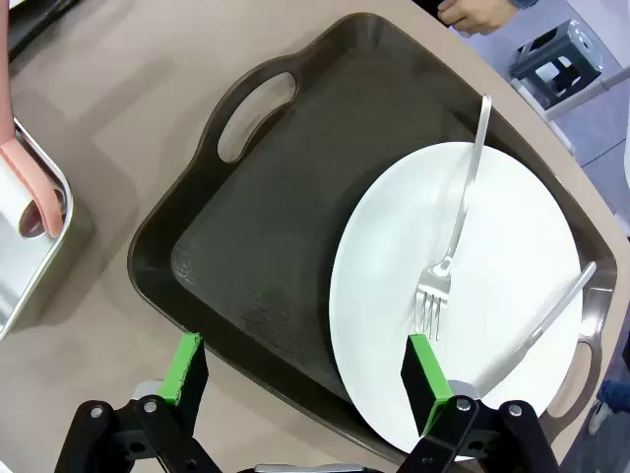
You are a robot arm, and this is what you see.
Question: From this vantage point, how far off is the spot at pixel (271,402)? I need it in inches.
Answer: 9.1 inches, roughly.

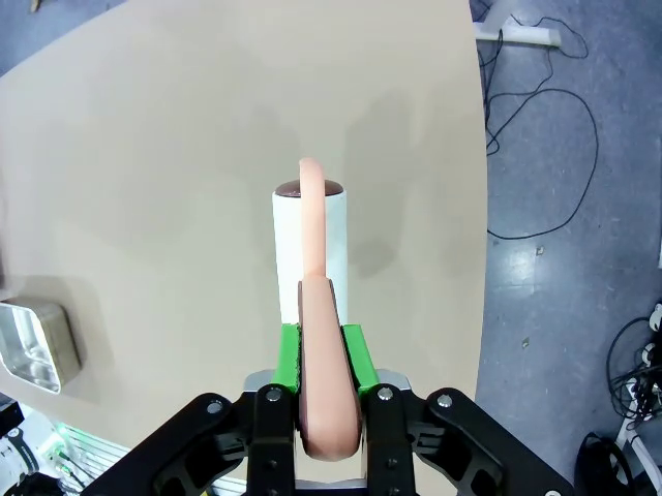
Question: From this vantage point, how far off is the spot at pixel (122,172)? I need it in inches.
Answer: 14.1 inches, roughly.

